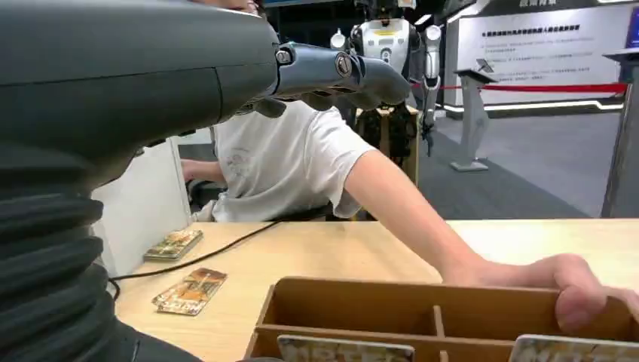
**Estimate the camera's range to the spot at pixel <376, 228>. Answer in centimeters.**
Approx. 51.4 cm

